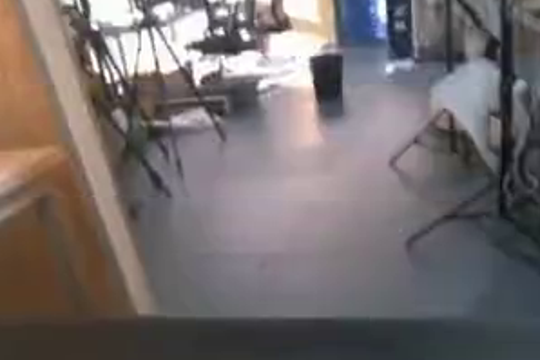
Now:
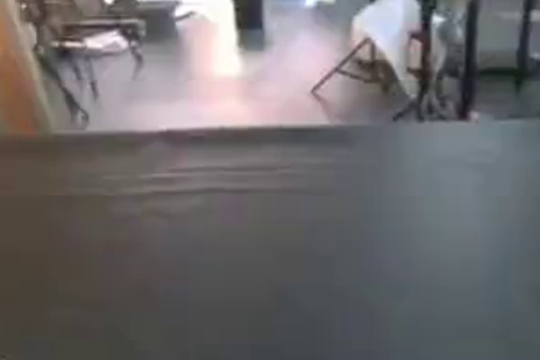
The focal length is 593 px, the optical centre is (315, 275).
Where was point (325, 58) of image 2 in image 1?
[403, 126]
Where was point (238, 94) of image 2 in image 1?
[317, 168]
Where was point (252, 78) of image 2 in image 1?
[331, 150]
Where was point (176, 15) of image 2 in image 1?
[259, 89]
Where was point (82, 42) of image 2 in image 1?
[169, 120]
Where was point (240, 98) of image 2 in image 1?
[319, 172]
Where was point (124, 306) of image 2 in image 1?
out of view
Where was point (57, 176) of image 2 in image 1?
out of view
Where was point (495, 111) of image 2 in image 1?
out of view
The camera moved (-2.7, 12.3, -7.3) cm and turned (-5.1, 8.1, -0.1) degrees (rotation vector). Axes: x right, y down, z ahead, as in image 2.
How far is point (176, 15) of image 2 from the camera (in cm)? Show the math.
Same point in image 1: (259, 89)
Lens distortion: small
Corrected for the turn = (259, 89) rotated by (5.1, -8.1, 0.1) degrees = (170, 24)
Parallax in y = 24 - 15 = 9 px, too small to triangulate
Depth by eye ≈ 546.7 cm
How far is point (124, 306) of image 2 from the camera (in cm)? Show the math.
Same point in image 1: out of view, so can't triangulate
Depth by eye ≈ 30.0 cm
